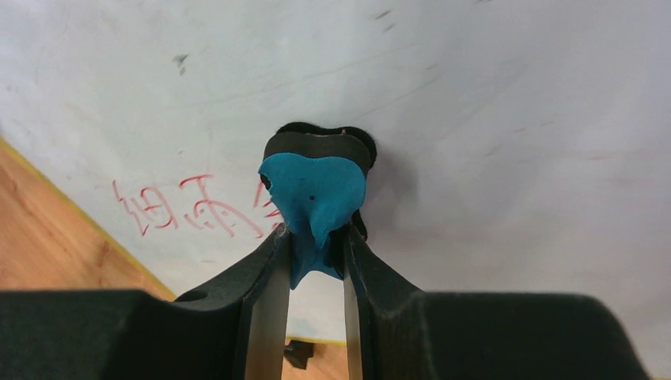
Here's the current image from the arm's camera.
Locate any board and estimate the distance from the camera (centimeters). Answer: (475,119), 10.5 centimeters
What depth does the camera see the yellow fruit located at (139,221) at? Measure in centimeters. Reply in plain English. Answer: This image doesn't seem to have a yellow fruit in it.
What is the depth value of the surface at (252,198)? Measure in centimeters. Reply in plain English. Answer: In camera coordinates, the surface at (252,198) has a depth of 16.0 centimeters.
